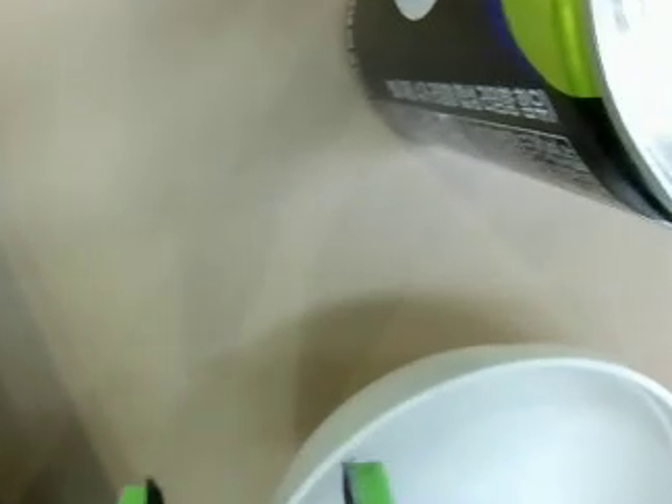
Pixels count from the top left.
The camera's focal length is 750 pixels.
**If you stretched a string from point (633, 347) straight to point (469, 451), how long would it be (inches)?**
2.6 inches.

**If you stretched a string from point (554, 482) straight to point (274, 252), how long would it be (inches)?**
3.4 inches.

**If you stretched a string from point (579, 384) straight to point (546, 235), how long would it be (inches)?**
1.7 inches.

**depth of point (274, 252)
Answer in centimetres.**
17.2 centimetres.

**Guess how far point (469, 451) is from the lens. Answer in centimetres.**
16.6 centimetres.

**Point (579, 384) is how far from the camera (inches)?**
6.2 inches.

